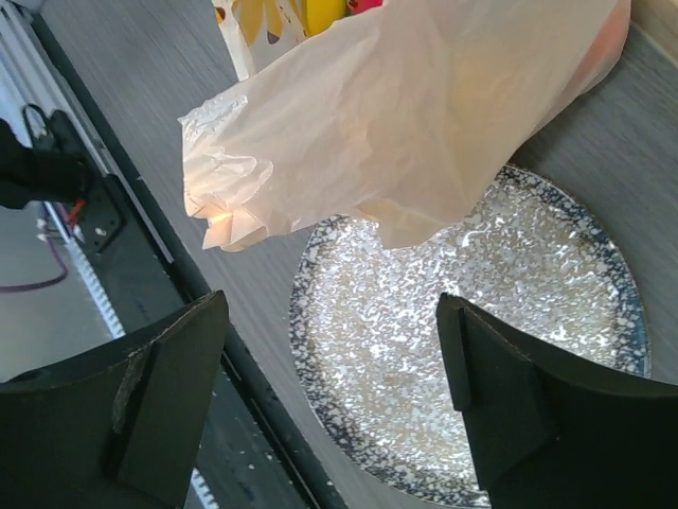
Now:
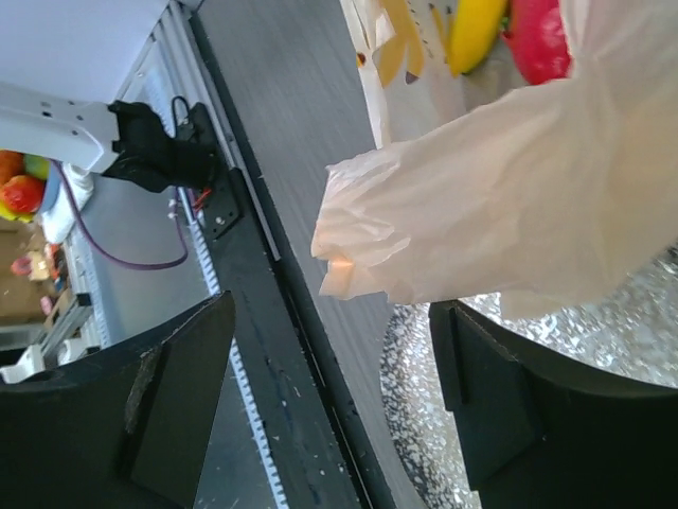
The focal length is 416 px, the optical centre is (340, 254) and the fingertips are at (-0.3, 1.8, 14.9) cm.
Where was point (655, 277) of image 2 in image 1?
[506, 204]
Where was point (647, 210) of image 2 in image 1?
[480, 130]
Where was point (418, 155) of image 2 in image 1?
[263, 89]
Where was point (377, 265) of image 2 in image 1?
[249, 200]
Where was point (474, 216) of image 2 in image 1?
[329, 134]
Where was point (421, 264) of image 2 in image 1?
[289, 190]
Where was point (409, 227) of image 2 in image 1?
[270, 156]
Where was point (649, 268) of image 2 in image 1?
[501, 196]
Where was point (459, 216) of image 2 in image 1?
[316, 135]
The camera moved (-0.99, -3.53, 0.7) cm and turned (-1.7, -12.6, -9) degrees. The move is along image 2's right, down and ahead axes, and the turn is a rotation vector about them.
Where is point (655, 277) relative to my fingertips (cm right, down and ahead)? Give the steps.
Match in image 1: (506, 204)
Lens distortion: small
Corrected for the turn = (506, 204) rotated by (1.7, 12.6, 9) degrees = (633, 222)
Parallax in y = 222 - 277 = -55 px
Pixels from centre = 222 - 254 = -32 px
Depth = (focal length * move down - pixels from centre * move ahead) / parallax = (416 * (-3.53) - (-32) * 0.7) / (-55) = (-1468.48 - (-22.4)) / (-55) = -1446.08 / (-55) = 26.3 cm
Right of the camera ≈ 20.1 cm
Down from the camera ≈ 1.5 cm
From the fingertips = (right, down, depth) - fingertips = (20.1, 1.5, 26.3) - (-0.3, 1.8, 14.9) = (20.4, -0.3, 11.4) cm
Is that point where the fingertips would close? no
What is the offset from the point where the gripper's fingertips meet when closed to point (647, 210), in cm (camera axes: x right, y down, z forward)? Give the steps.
Match in image 1: (480, 130)
Lens distortion: small
Corrected for the turn = (480, 130) rotated by (1.7, 12.6, 9) degrees = (616, 136)
Parallax in y = 136 - 210 = -74 px
Pixels from centre = 136 - 254 = -118 px
Depth = (focal length * move down - pixels from centre * move ahead) / parallax = (416 * (-3.53) - (-118) * 0.7) / (-74) = (-1468.48 - (-82.6)) / (-74) = -1385.88 / (-74) = 18.7 cm
Right of the camera ≈ 14.0 cm
Down from the camera ≈ -2.0 cm
From the fingertips = (right, down, depth) - fingertips = (14.0, -2.0, 18.7) - (-0.3, 1.8, 14.9) = (14.3, -3.8, 3.8) cm
Is that point where the fingertips would close? no
